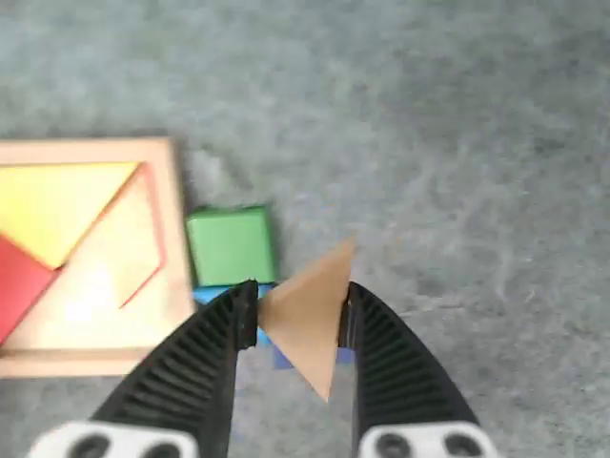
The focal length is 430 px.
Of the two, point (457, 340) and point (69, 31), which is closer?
point (69, 31)

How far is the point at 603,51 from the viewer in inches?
7.15

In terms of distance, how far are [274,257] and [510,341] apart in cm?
13.0

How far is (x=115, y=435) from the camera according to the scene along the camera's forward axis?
72 millimetres

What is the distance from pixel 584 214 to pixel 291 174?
0.14 m

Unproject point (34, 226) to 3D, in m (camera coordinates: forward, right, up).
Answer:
(0.202, -0.123, -0.001)

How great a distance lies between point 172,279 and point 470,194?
0.15 meters

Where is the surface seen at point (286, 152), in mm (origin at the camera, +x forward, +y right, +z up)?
(198, -6, 33)

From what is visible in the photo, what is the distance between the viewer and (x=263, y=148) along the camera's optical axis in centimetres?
19.7

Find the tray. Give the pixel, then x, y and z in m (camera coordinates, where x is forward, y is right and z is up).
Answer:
(176,220), at (0.199, -0.057, 0.001)

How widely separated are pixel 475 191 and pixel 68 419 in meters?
0.25

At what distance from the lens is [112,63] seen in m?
0.19

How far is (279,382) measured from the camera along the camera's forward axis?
23.8 cm

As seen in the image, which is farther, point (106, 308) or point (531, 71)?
point (106, 308)

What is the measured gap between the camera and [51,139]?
7.83 inches

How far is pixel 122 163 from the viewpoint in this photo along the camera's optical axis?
0.629ft

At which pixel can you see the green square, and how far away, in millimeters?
(231, 245), 204 millimeters

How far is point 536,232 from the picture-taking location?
0.21 meters

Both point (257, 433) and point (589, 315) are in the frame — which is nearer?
point (589, 315)

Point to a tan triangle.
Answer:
[305, 321]
